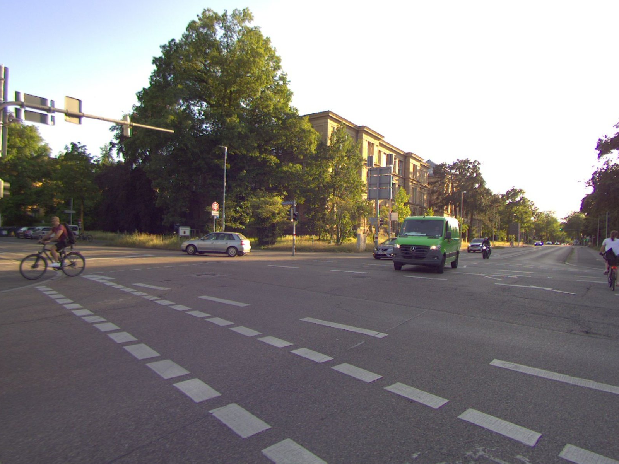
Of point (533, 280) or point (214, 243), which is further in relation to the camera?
point (214, 243)

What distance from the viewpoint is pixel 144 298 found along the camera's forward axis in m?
7.60

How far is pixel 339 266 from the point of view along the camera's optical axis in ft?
51.5

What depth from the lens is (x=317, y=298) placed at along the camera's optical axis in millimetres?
8142

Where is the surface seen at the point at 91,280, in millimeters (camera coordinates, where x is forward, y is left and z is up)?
(10023, 5870, -1263)

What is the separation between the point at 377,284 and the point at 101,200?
59.9 m

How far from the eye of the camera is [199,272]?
41.2 ft

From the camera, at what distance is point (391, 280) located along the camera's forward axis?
1164 cm

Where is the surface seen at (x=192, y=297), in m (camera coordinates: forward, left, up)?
(7.90, 2.46, -1.33)

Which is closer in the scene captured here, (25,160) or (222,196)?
(222,196)

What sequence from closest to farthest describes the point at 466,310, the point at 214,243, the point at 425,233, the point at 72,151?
the point at 466,310 → the point at 425,233 → the point at 214,243 → the point at 72,151

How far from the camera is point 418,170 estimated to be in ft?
264

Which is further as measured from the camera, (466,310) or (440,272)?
(440,272)

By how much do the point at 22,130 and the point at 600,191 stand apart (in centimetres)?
8082

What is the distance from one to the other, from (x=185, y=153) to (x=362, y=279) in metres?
31.3

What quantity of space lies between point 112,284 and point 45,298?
217 centimetres

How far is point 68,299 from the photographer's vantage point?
290 inches

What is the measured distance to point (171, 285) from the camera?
9.50m

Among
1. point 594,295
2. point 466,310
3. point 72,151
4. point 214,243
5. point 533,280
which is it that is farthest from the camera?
point 72,151

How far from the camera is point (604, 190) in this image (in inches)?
1303

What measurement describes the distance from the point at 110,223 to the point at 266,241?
35700mm

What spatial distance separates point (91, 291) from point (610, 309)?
36.8 ft

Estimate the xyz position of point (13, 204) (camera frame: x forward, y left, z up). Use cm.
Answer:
(6251, 4996, 445)
